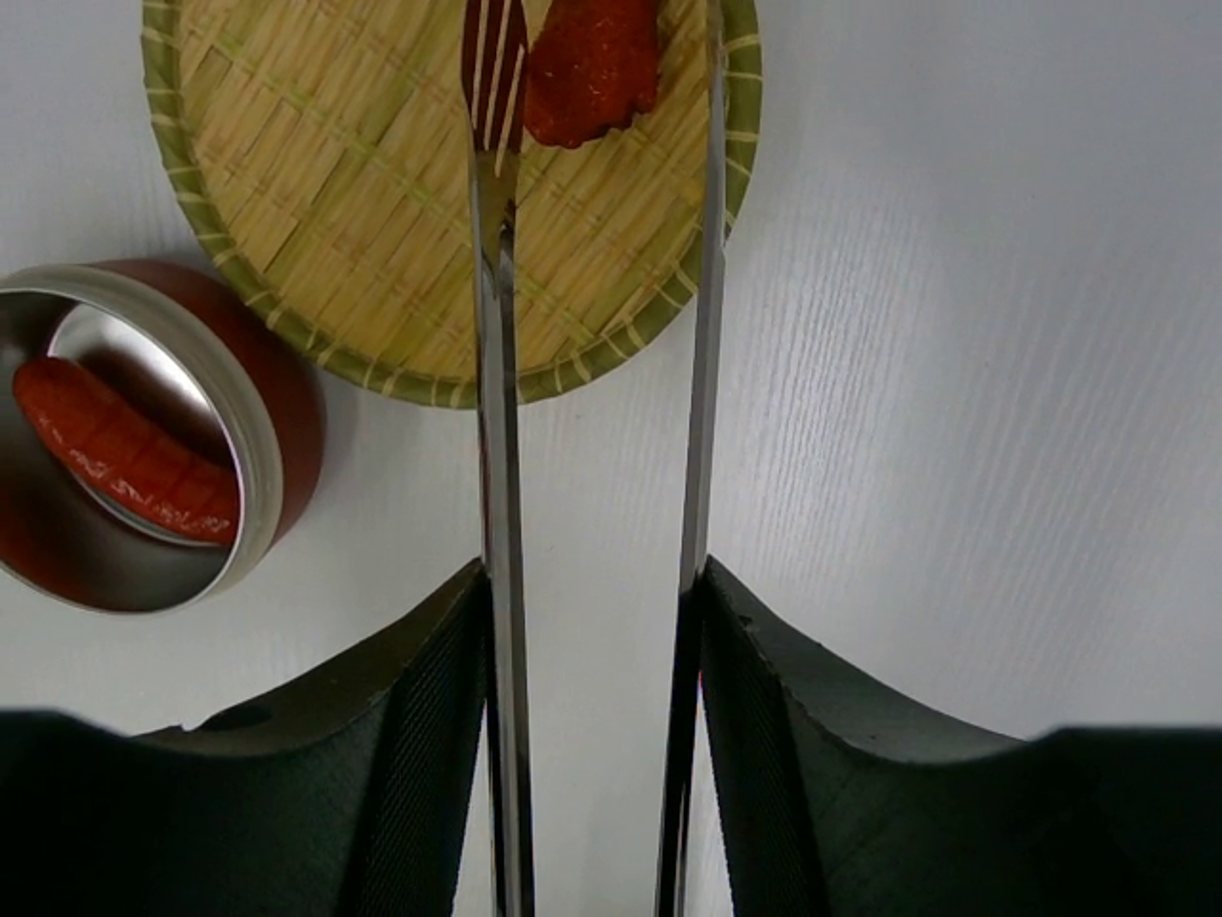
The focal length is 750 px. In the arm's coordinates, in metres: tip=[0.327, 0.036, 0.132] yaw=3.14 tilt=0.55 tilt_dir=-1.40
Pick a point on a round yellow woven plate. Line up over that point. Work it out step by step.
Round yellow woven plate: at (312, 119)
Spot straight below the gripper: (633, 410)
Gap right in the picture ~ -0.099 m
Gap up in the picture ~ 0.093 m
Picture right, in the arm's axes = (cos(yaw), sin(yaw)) = (cos(3.14), sin(3.14)) = (-1.000, 0.002)
Picture up, in the arm's axes = (-sin(yaw), cos(yaw)) = (-0.002, -1.000)
Move = gap right * picture right + gap up * picture up = -0.099 * (-1.000, 0.002) + 0.093 * (-0.002, -1.000) = (0.099, -0.093) m
Goal = tip + move = (0.327, 0.036) + (0.099, -0.093) = (0.426, -0.057) m
Distance to move = sqrt(0.099**2 + (-0.093)**2) = 0.136 m
Lined up to begin with (within 0.02 m)? 0.136 >= 0.02, so no
